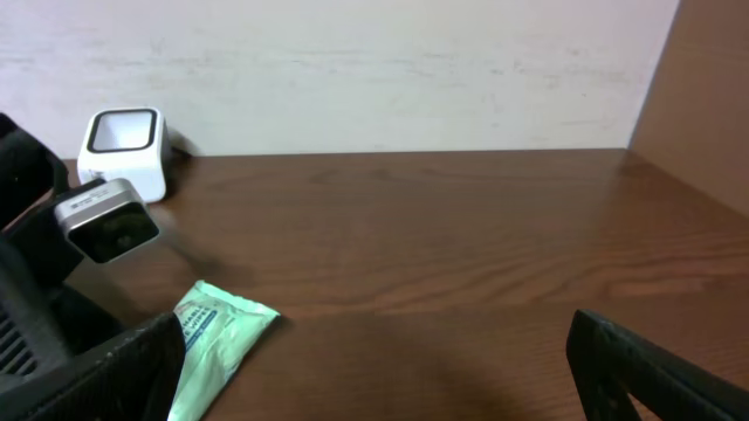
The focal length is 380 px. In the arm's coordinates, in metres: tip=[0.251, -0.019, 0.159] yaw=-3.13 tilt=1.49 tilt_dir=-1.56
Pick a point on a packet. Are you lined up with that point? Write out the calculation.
Packet: at (225, 321)
Going straight down, the gripper lands: below the picture
Gap right in the picture ~ -0.107 m
Gap up in the picture ~ 0.134 m
Picture right, in the arm's axes = (cos(yaw), sin(yaw)) = (cos(-3.13), sin(-3.13)) = (-1.000, -0.012)
Picture up, in the arm's axes = (-sin(yaw), cos(yaw)) = (0.012, -1.000)
Move = gap right * picture right + gap up * picture up = -0.107 * (-1.000, -0.012) + 0.134 * (0.012, -1.000) = (0.109, -0.133) m
New position = tip + move = (0.251, -0.019) + (0.109, -0.133) = (0.360, -0.152) m
Length of the move = sqrt(0.109**2 + (-0.133)**2) = 0.172 m
Lined up (within 0.02 m)? 0.172 >= 0.02, so no
